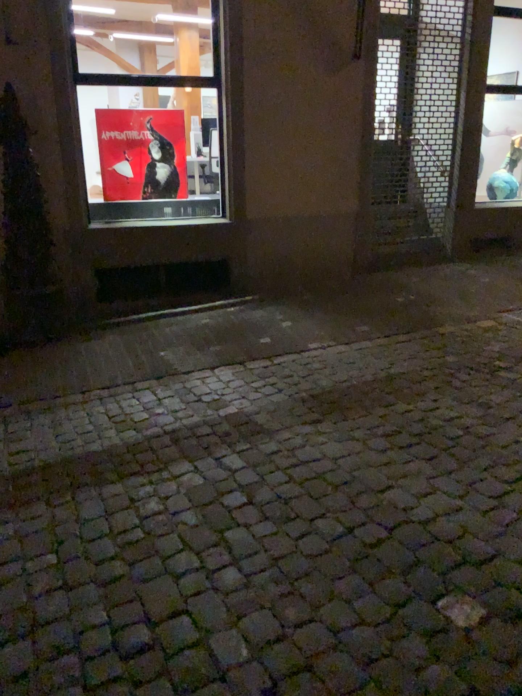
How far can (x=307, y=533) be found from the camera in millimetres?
2355

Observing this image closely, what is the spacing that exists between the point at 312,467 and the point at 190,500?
2.07 ft

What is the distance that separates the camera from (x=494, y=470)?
2.67m

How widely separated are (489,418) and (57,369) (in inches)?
129

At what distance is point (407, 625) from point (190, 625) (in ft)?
2.30

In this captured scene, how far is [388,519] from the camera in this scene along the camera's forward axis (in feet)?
7.85

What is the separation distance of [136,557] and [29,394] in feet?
7.75

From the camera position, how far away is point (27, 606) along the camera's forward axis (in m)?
2.07

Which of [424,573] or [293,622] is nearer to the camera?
[293,622]

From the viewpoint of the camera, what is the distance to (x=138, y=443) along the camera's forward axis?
3.35 metres

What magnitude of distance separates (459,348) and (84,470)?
115 inches

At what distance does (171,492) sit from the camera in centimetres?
277

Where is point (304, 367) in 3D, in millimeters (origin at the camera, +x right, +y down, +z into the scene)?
(339, 203, 4387)

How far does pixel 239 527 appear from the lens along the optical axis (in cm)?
243

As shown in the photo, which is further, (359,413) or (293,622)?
(359,413)

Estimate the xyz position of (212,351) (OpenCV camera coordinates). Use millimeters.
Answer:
(-406, 88, 4902)

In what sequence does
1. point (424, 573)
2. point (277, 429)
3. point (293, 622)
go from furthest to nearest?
point (277, 429), point (424, 573), point (293, 622)

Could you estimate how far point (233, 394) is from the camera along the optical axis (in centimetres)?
397

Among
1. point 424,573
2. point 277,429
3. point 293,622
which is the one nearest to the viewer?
point 293,622

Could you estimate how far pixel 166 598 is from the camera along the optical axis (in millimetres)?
2037

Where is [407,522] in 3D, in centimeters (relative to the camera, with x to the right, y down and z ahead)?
(61, 74, 236)

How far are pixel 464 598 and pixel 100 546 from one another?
1416 millimetres
